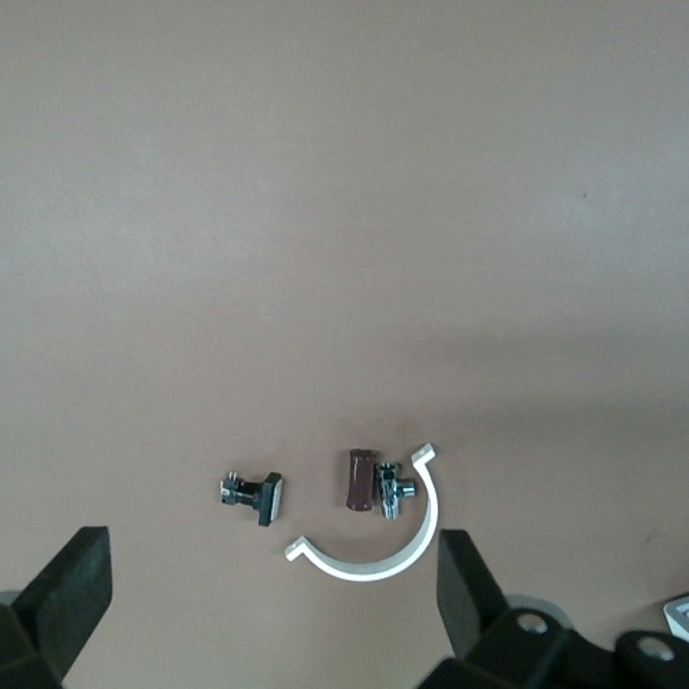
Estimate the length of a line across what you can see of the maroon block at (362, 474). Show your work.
Actual size ≈ 6.6 cm
Edge pixels: (360, 511), (364, 450)
Size in the image = √((364 − 360)² + (511 − 450)²) = 61 px
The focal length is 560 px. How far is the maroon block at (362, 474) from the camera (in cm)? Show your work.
Distance = focal length × actual size / size in the image = 560 × 6.6 / 61 = 60.6 cm
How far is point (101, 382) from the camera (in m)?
0.606
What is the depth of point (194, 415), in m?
0.608
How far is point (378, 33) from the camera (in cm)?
54.9
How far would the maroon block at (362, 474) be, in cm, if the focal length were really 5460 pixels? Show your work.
Distance = focal length × actual size / size in the image = 5460 × 6.6 / 61 = 590.8 cm
